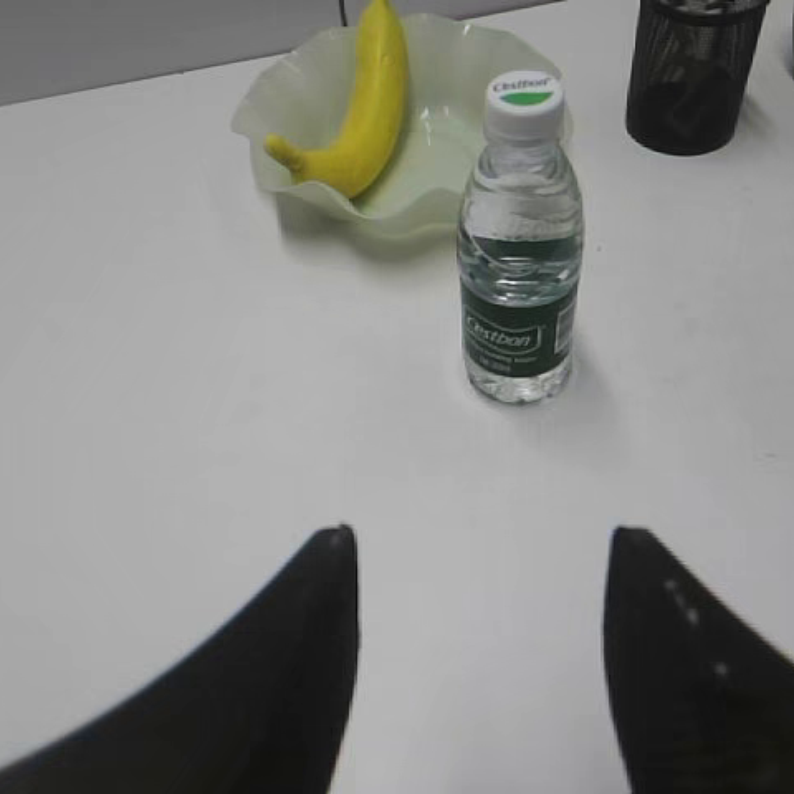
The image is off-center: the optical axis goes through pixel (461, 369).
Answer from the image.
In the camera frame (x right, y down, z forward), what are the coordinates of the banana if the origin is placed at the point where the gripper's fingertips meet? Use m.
(-0.072, -0.165, 0.394)
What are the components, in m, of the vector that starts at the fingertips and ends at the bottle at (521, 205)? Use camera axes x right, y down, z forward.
(0.022, -0.102, 0.218)
